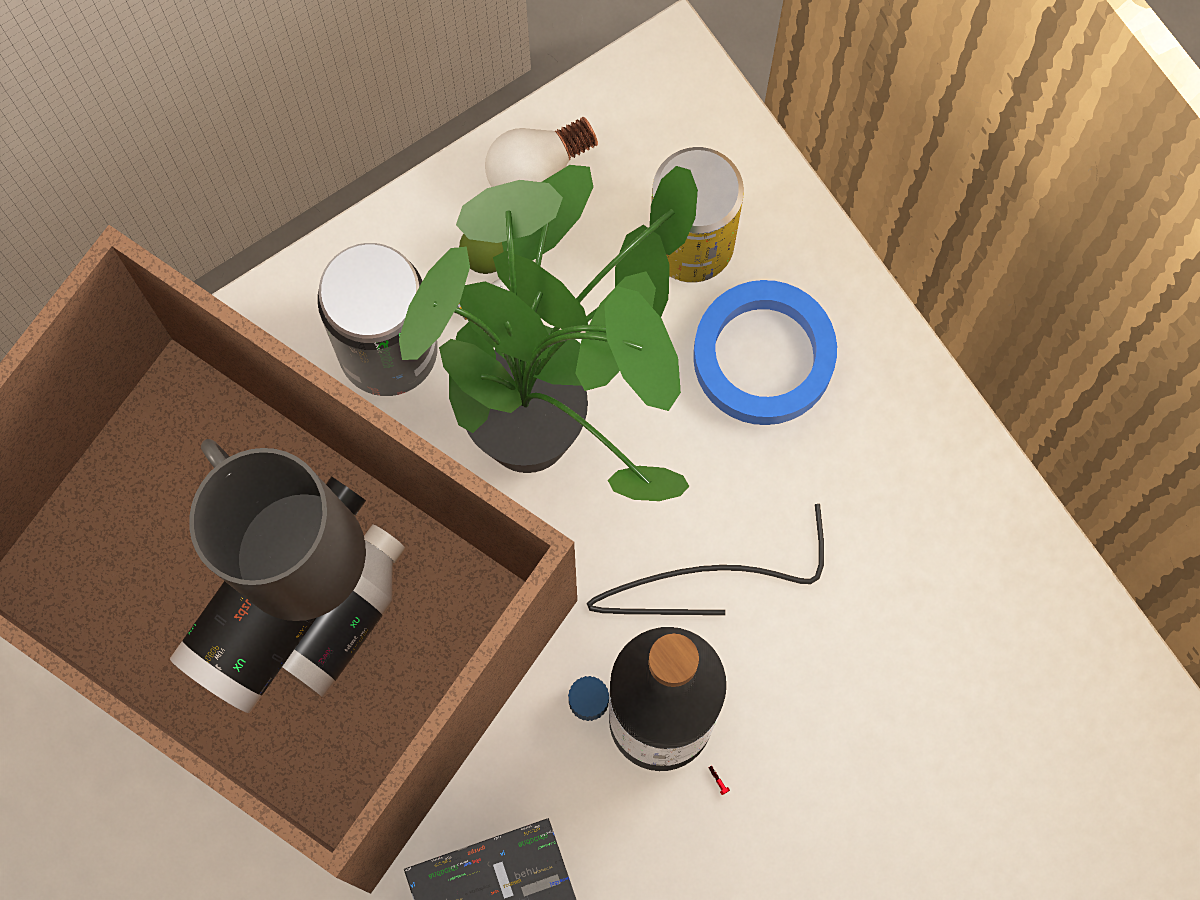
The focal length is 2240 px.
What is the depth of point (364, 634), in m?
1.616
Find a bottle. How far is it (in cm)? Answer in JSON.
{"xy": [665, 697], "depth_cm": 140.7}
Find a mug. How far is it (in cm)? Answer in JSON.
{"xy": [274, 531], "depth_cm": 154.0}
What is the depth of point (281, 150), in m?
2.276
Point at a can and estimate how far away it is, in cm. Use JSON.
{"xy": [712, 213], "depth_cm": 160.7}
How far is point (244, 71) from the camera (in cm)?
207.3
